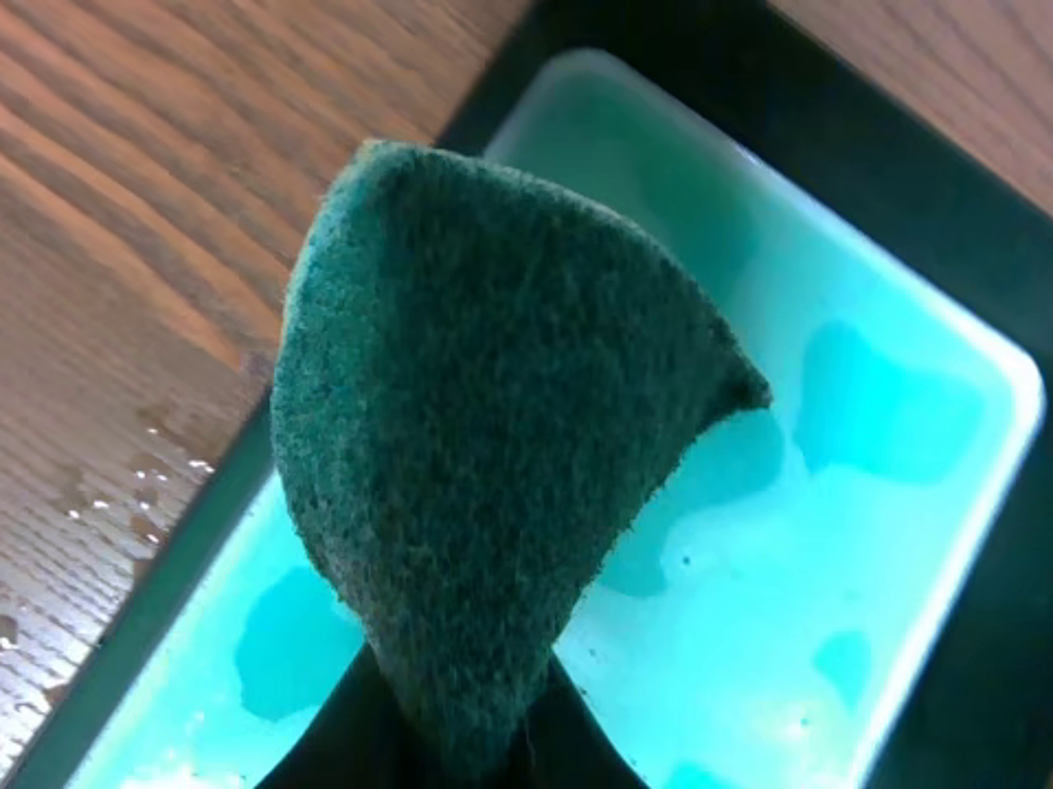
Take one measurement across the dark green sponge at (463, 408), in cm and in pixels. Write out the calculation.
True size ≈ 4.9 cm
Endpoints: (334, 584), (610, 212)
Size in pixels = sqrt((610 - 334)^2 + (584 - 212)^2) = 463 px
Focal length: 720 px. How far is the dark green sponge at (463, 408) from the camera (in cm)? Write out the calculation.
Depth = focal length * true size / size in pixels = 720 * 4.9 / 463 = 7.6 cm
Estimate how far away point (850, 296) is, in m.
0.193
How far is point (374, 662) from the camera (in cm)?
7.5
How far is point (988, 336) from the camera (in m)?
0.197
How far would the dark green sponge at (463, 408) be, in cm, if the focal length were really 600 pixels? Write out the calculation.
Depth = focal length * true size / size in pixels = 600 * 4.9 / 463 = 6.3 cm
